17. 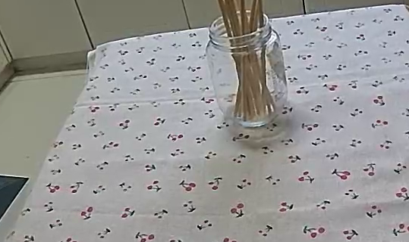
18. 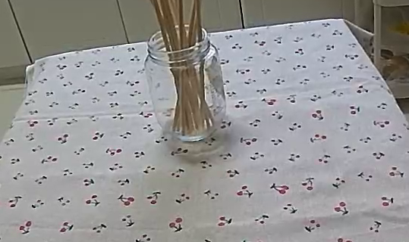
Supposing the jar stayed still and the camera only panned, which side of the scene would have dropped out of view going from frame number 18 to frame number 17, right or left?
Right.
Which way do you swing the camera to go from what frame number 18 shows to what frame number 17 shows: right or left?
Left.
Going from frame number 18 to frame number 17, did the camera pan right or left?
Left.
